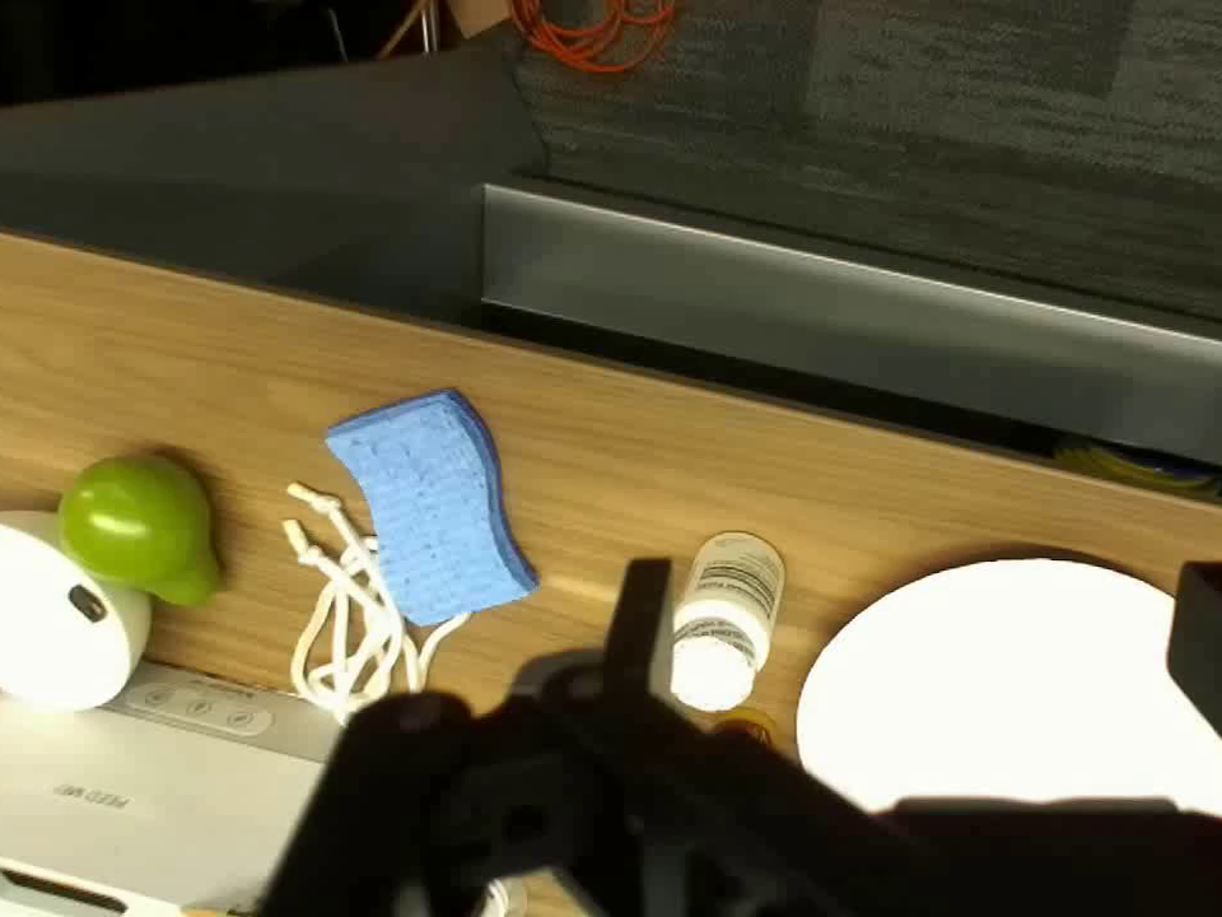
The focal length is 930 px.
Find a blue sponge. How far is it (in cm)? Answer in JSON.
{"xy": [415, 450], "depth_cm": 44.6}
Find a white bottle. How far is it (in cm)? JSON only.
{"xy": [726, 613], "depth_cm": 39.5}
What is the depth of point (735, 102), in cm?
141.6
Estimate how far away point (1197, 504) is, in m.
0.417
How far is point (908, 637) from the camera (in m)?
0.470
